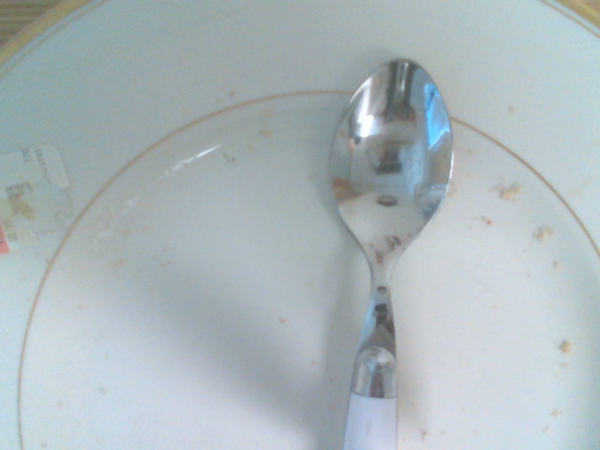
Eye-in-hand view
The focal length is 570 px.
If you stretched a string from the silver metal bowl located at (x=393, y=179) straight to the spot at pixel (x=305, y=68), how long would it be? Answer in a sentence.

A string stretched from the silver metal bowl located at (x=393, y=179) to the spot at pixel (x=305, y=68) would measure 0.041 meters.

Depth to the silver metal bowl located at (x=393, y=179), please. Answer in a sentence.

The camera is separated from the silver metal bowl located at (x=393, y=179) by 0.163 meters.

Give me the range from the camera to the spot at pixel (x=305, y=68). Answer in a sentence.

The distance from the camera to the spot at pixel (x=305, y=68) is 0.166 meters.

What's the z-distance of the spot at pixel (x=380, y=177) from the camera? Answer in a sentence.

The z-distance from the camera to the spot at pixel (x=380, y=177) is 0.164 meters.

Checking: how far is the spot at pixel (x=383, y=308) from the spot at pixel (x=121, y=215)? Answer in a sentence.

Measured in 3D, the distance from the spot at pixel (x=383, y=308) to the spot at pixel (x=121, y=215) is 0.082 meters.

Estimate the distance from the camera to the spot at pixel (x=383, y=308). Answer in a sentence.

The spot at pixel (x=383, y=308) appears at a camera distance of 0.166 meters.

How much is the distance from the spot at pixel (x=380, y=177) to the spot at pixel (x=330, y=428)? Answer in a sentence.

Measured point to point, the spot at pixel (x=380, y=177) and the spot at pixel (x=330, y=428) are 0.075 meters apart.

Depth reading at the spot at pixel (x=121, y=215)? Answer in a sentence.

The range from the camera to the spot at pixel (x=121, y=215) is 0.169 meters.

